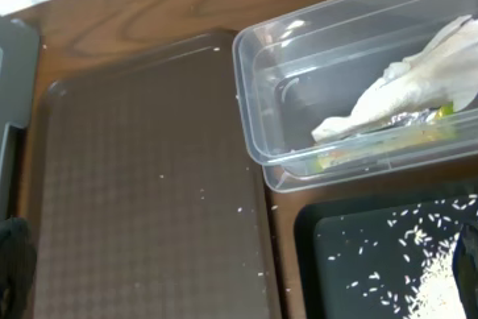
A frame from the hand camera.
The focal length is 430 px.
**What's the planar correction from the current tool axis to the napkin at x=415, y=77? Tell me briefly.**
Move the gripper 159 mm right and 69 mm down.

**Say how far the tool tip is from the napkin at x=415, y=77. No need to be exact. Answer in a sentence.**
From the end effector fingertips to the napkin at x=415, y=77 it is 341 mm.

